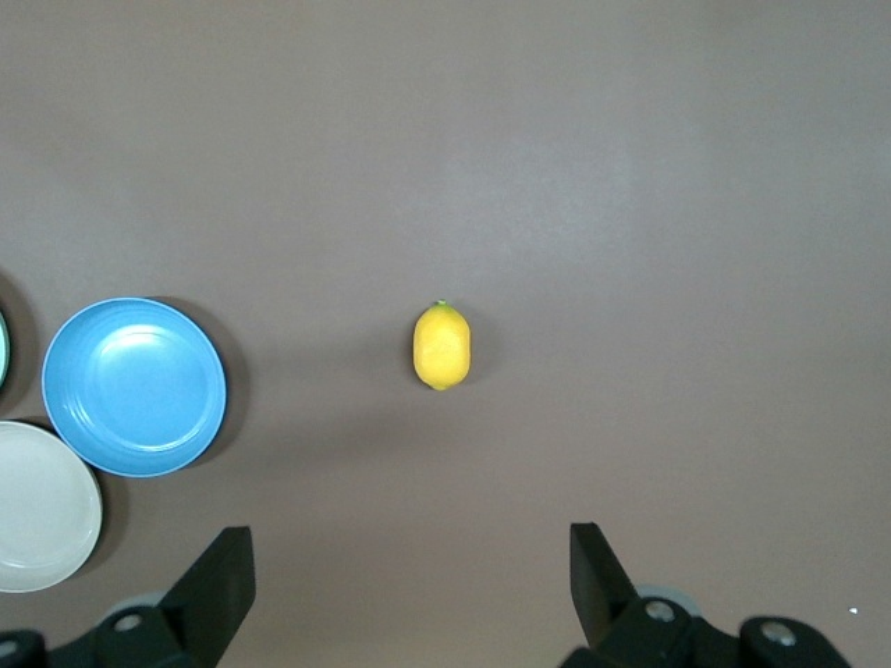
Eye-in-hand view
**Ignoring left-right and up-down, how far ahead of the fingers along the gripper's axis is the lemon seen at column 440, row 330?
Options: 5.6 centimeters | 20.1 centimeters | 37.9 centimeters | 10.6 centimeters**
37.9 centimeters

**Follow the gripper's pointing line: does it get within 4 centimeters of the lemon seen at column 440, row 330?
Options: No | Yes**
Yes

